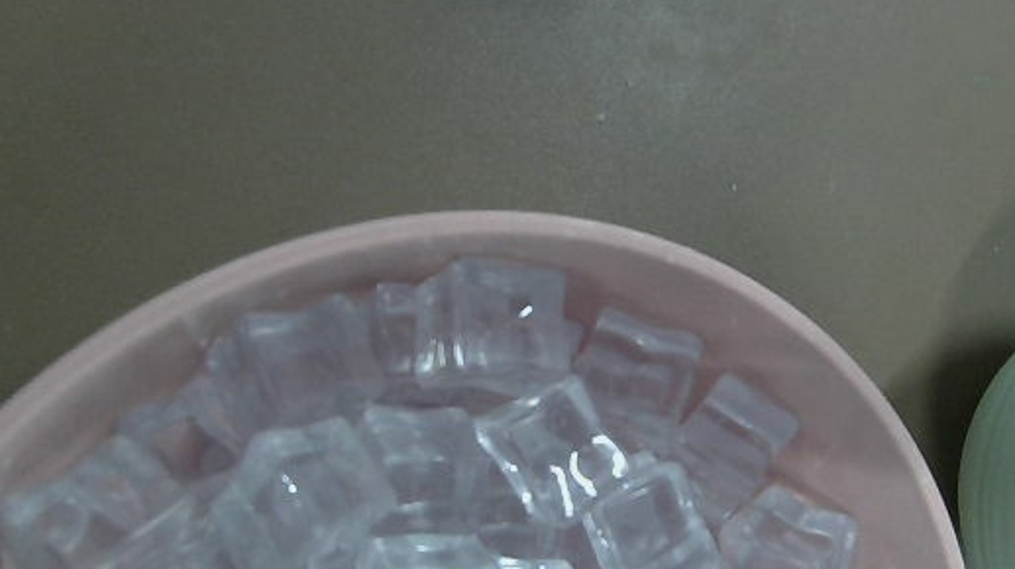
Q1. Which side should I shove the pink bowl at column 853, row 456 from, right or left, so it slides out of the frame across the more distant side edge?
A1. Right

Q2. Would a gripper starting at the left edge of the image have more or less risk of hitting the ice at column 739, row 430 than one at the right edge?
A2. Less

